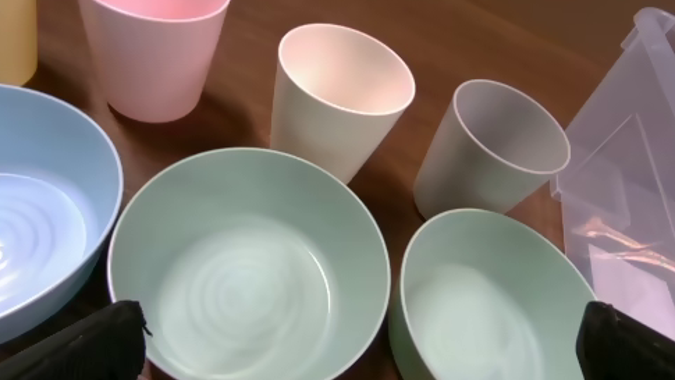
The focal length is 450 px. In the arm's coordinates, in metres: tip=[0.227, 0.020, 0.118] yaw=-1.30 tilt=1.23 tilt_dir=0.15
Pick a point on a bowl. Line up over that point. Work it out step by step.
Bowl: pixel (18, 160)
Where the gripper would land: below the picture
Error right in the picture ≈ -0.138 m
Error up in the picture ≈ 0.112 m
Picture right, in the arm's axes = (cos(yaw), sin(yaw)) = (cos(-1.30), sin(-1.30)) = (0.267, -0.964)
Picture up, in the arm's axes = (-sin(yaw), cos(yaw)) = (0.964, 0.267)
Move = error right × picture right + error up × picture up = -0.138 × (0.267, -0.964) + 0.112 × (0.964, 0.267) = (0.071, 0.163) m
Goal = tip + move = (0.227, 0.020) + (0.071, 0.163) = (0.298, 0.183) m
Distance to move = √(0.071² + 0.163²) = 0.178 m
Lined up before moving (within 0.02 m)? 0.178 ≥ 0.02, so no
